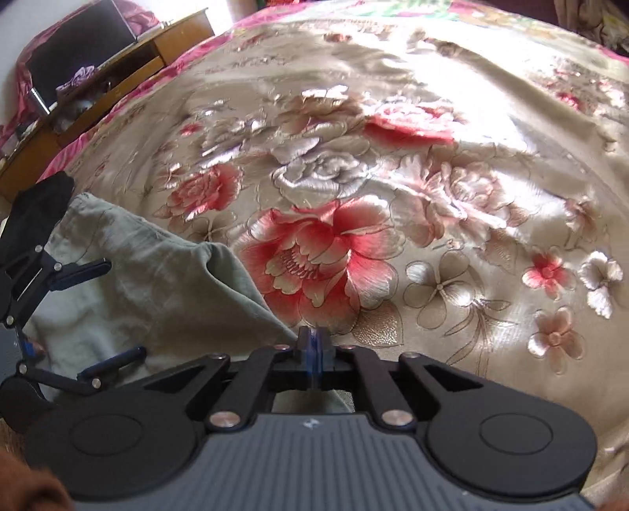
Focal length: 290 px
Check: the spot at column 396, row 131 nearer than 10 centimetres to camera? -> Nope
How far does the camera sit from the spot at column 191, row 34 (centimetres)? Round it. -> 109 centimetres
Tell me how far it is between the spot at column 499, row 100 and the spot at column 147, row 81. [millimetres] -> 969 millimetres
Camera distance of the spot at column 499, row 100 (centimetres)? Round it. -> 26 centimetres
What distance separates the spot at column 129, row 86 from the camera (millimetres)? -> 1003 millimetres
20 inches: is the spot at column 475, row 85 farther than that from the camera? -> Nope
